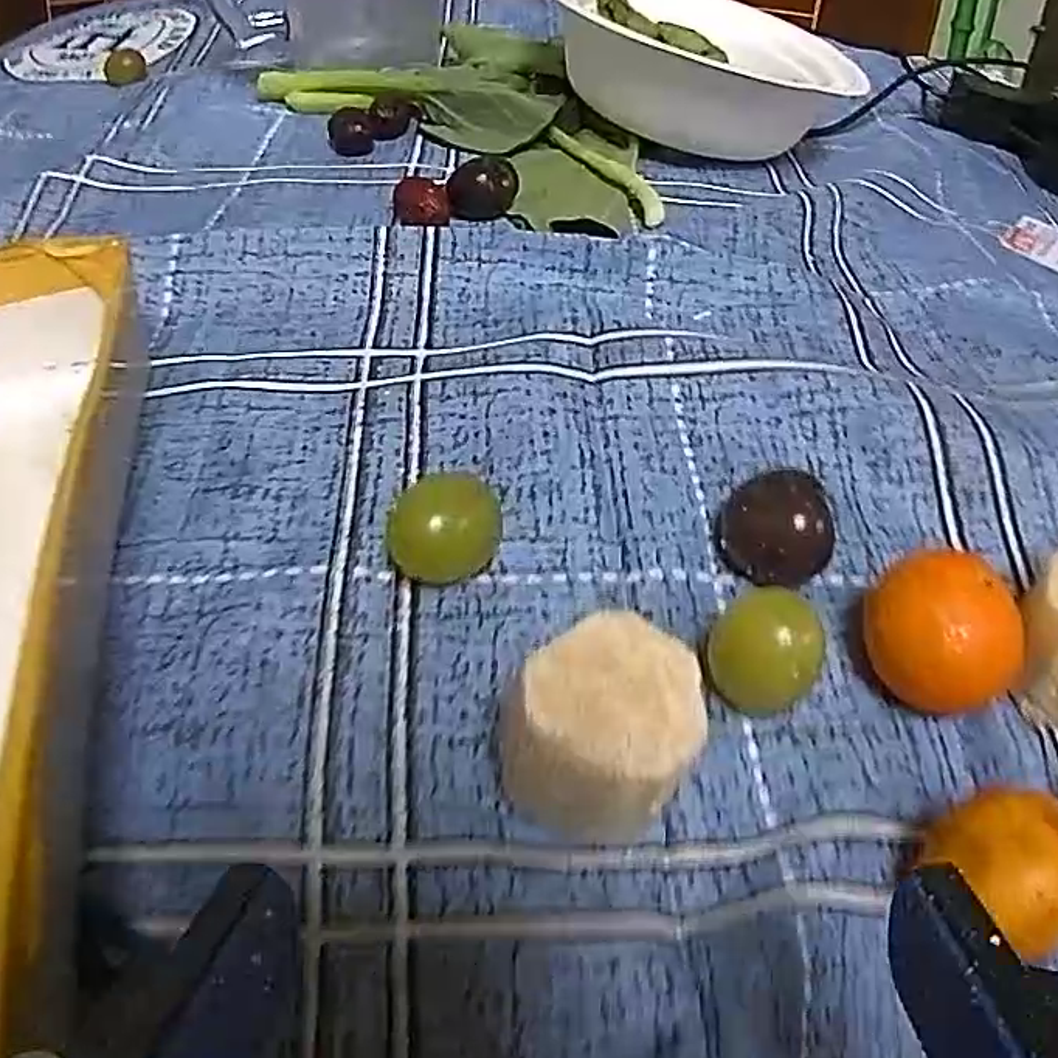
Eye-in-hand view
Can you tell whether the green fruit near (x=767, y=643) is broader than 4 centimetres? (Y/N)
N

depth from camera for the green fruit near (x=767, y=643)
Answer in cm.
18 centimetres

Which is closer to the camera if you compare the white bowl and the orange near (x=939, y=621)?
The orange

